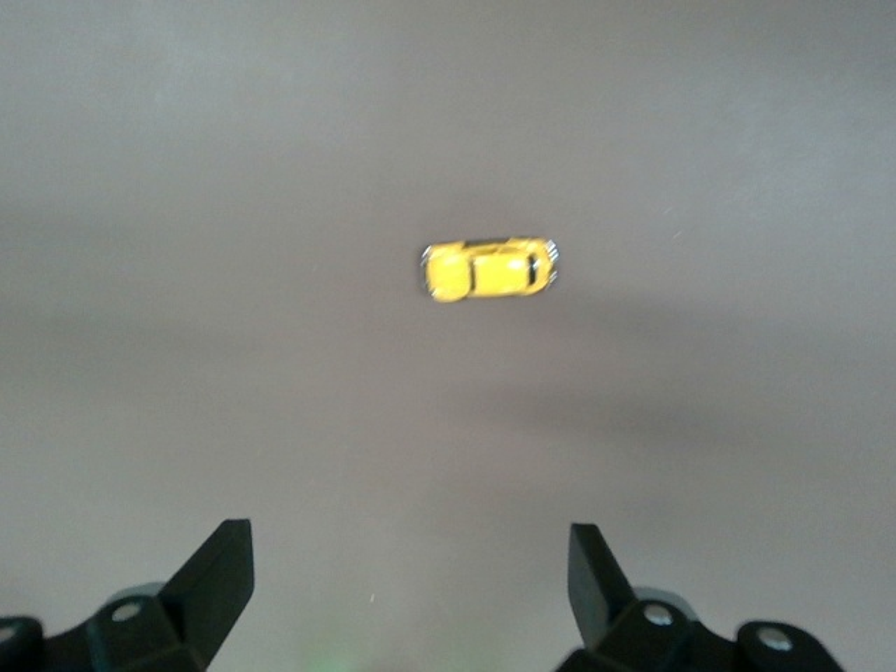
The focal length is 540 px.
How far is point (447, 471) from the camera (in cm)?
53.0
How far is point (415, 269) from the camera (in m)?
0.473
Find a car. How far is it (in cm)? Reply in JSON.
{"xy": [499, 266], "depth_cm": 43.7}
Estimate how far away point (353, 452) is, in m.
0.523
